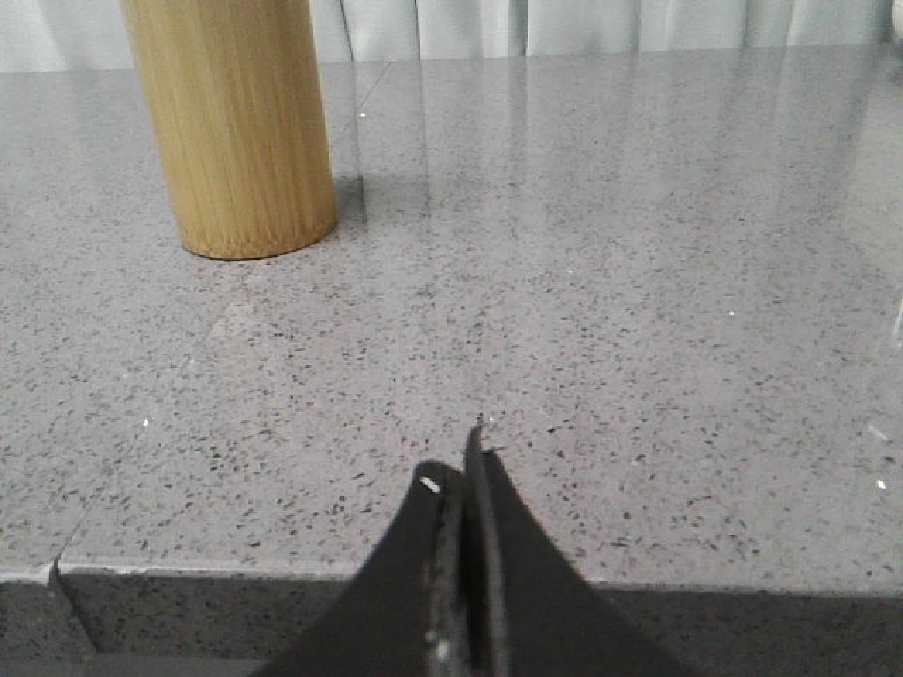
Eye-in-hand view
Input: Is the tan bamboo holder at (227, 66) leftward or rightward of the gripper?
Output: Left
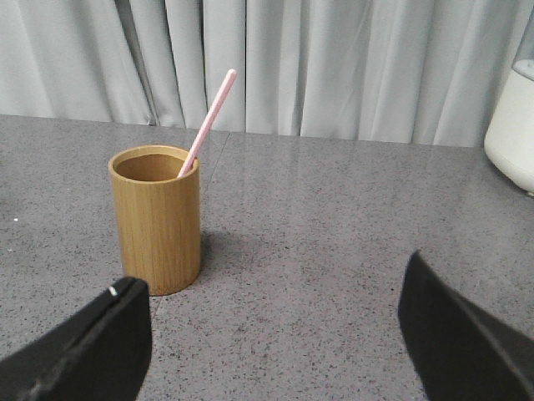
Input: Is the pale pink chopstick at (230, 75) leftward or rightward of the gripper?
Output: Left
